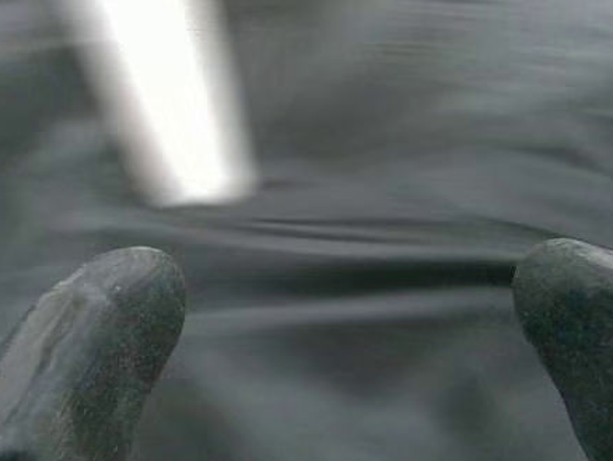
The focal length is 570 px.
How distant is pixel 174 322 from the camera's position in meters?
0.098

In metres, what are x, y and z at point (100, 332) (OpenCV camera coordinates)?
(-0.026, 0.013, 0.070)

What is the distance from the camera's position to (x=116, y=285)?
3.12 inches

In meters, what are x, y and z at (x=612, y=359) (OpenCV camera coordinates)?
(0.040, 0.017, 0.074)

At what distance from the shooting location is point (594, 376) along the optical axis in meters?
0.079

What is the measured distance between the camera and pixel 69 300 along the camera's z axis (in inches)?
2.83

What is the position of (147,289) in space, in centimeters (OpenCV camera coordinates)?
(-2.4, 0.9, 8.7)

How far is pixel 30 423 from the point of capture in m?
0.057

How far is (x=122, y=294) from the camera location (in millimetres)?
79

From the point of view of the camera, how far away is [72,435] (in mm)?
62

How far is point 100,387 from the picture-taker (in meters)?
0.067

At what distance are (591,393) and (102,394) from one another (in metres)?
0.066

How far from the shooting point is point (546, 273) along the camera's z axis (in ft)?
0.301
